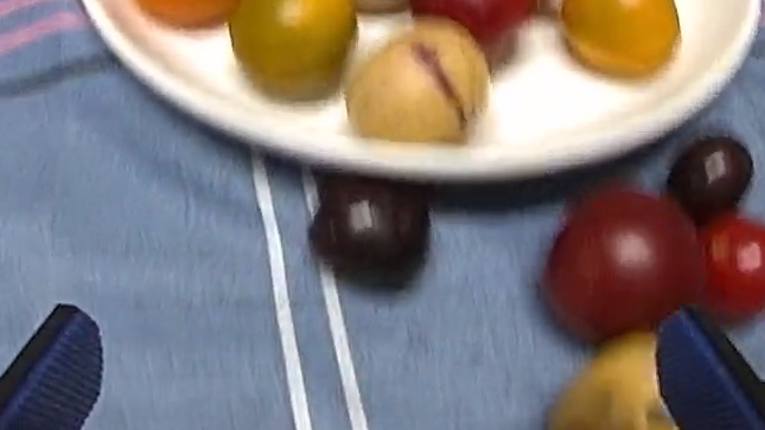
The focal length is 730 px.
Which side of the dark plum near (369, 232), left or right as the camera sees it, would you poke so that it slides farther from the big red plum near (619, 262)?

Right.

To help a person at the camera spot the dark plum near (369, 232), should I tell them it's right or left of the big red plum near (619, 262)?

Left.

